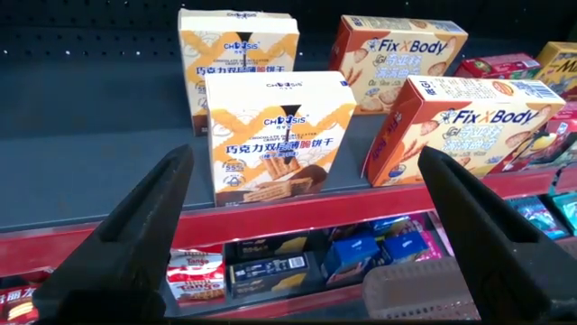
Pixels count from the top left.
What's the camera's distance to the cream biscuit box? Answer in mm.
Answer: Estimated at 244 millimeters.
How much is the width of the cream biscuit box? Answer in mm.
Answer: Probably around 118 millimeters.
